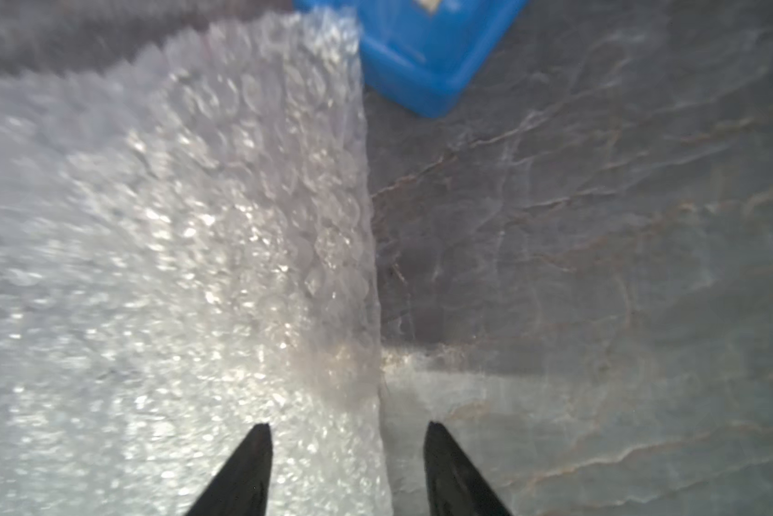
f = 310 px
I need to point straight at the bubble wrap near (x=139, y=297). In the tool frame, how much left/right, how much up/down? left 8.1 cm and up 2.5 cm
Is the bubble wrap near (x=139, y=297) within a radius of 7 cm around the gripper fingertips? nope
